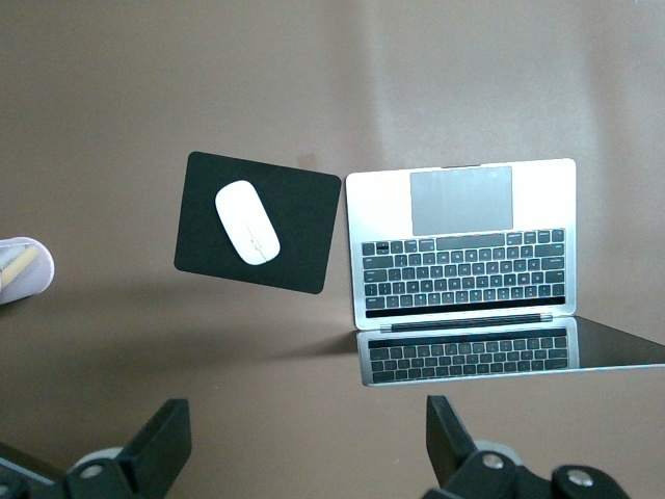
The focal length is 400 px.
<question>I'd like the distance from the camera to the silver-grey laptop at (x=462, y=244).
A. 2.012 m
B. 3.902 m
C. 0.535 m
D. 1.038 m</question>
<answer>C.</answer>
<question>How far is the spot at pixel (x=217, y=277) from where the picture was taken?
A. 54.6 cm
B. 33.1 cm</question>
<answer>A.</answer>
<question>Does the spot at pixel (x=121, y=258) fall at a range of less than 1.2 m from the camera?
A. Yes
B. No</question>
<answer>A.</answer>
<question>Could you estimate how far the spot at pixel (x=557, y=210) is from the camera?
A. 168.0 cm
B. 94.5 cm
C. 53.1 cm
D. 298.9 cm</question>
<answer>C.</answer>
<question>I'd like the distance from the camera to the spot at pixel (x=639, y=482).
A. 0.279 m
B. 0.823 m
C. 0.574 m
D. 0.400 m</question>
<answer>C.</answer>
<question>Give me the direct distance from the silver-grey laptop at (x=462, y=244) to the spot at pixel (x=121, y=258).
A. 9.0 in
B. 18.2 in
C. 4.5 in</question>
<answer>B.</answer>
